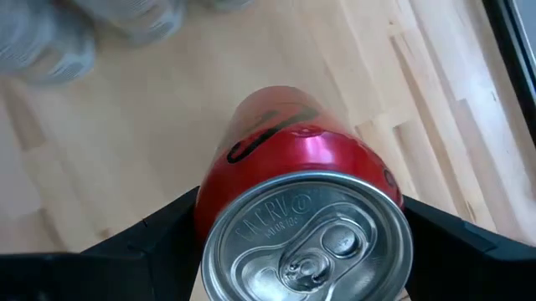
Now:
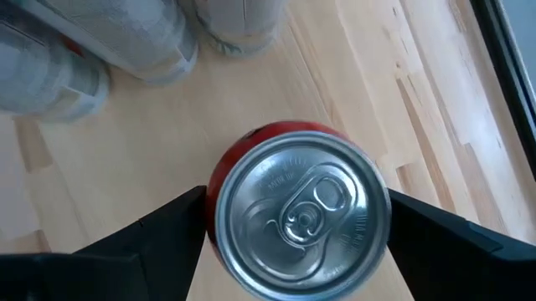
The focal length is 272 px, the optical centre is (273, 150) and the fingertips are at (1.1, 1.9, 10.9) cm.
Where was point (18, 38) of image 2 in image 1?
out of view
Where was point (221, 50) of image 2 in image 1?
[208, 1]
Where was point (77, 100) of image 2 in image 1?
[63, 60]
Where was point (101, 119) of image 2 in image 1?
[91, 81]
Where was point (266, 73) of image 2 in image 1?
[258, 27]
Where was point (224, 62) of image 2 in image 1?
[212, 14]
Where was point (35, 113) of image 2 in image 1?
[20, 75]
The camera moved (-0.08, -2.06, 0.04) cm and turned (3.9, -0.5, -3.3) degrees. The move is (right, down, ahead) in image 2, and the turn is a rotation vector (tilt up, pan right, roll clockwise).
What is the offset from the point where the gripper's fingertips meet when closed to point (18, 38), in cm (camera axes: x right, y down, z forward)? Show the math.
In image 1: out of view, so can't triangulate
Estimated depth: about 11.8 cm
Right of the camera = (x - centre x) * depth / focal length = (18 - 273) * 11.8 / 272 = -11.1 cm
Down from the camera = (y - centre y) * depth / focal length = (38 - 150) * 11.8 / 272 = -4.9 cm
From the fingertips = (right, down, depth) - fingertips = (-11.1, -4.9, 11.8) - (1.1, 1.9, 10.9) = (-12.2, -6.8, 0.9) cm
Between the fingers? no
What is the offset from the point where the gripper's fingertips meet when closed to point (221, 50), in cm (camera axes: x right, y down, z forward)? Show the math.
In image 1: (208, 1)
Lens distortion: small
Corrected for the turn = (208, 1) rotated by (-3.9, 0.5, 3.3) degrees = (221, 21)
Disparity in y = 21 - 50 = -29 px
Pixels from centre = 21 - 150 = -129 px
Depth = (focal length * move down - pixels from centre * move ahead) / disparity = (272 * (-2.06) - (-129) * 0.04) / (-29) = (-560.32 - (-5.16)) / (-29) = -555.16 / (-29) = 19.1 cm
Right of the camera = (x - centre x) * depth / focal length = (221 - 273) * 19.1 / 272 = -3.7 cm
Down from the camera = (y - centre y) * depth / focal length = (50 - 150) * 19.1 / 272 = -7.0 cm
From the fingertips = (right, down, depth) - fingertips = (-3.7, -7.0, 19.1) - (1.1, 1.9, 10.9) = (-4.8, -8.9, 8.2) cm
Between the fingers? no
